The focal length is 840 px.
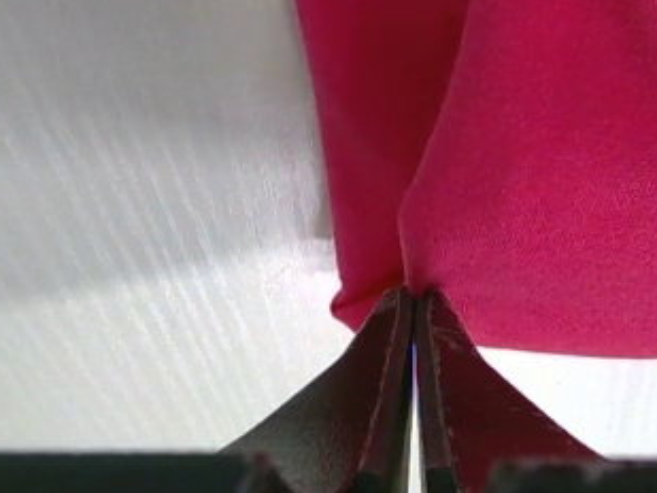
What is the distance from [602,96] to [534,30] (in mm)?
13

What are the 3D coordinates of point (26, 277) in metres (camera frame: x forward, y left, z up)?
(0.172, 0.059, -0.006)

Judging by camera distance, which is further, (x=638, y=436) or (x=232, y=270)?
(x=638, y=436)

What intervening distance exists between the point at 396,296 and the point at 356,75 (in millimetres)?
37

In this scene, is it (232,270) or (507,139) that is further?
(232,270)

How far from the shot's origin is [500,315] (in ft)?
0.46

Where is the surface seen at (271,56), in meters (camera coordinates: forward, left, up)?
(0.146, 0.010, 0.033)

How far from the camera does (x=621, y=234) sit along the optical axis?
0.401 feet

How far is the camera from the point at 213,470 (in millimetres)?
34

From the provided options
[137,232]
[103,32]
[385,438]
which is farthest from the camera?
[137,232]

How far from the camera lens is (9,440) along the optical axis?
20.5cm

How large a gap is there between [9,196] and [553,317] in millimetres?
100

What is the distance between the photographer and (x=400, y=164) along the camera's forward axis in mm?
142

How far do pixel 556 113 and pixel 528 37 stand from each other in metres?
0.01

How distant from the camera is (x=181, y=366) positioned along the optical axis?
196 millimetres

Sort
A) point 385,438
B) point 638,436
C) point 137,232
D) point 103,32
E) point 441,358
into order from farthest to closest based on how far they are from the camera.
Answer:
point 638,436 > point 137,232 > point 103,32 > point 441,358 > point 385,438

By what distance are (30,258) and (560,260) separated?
0.335ft

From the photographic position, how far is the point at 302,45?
0.475 feet

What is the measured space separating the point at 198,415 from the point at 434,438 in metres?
0.13

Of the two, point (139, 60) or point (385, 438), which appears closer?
point (385, 438)

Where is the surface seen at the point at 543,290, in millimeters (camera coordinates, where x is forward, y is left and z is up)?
(133, -35, -7)

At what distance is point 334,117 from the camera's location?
144mm

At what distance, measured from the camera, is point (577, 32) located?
0.11 metres
